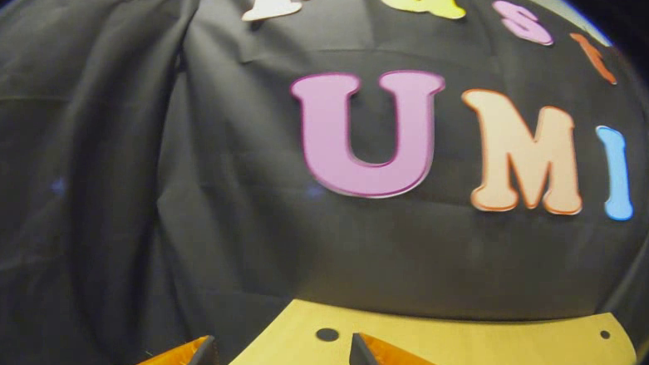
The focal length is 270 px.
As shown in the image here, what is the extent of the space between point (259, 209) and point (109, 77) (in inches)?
21.99

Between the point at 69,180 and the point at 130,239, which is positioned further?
the point at 130,239

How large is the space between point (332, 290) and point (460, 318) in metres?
0.35

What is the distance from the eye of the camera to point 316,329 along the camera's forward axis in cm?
49.8

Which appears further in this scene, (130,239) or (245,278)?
(245,278)

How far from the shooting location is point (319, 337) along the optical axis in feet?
1.54

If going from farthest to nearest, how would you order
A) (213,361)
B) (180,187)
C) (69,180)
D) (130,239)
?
(180,187)
(130,239)
(69,180)
(213,361)

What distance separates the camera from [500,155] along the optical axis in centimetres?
47.8

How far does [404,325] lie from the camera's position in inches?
20.25

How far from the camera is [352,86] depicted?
1.769ft

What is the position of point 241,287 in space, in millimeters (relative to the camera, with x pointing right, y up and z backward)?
(-228, -328, -657)

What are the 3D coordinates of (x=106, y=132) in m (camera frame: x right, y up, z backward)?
(-0.496, 0.164, -0.464)

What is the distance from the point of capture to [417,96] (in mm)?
507

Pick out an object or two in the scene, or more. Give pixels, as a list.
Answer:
- light wooden table (502, 354)

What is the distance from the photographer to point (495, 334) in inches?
17.17

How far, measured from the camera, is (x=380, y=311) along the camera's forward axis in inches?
22.84

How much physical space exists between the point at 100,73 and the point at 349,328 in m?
0.92

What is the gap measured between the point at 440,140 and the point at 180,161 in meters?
0.63
